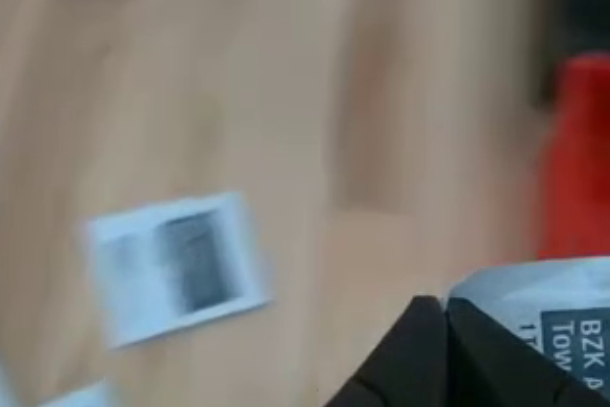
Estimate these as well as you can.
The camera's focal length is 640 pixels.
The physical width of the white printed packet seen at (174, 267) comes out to six centimetres.
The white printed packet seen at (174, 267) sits twenty-four centimetres from the camera.
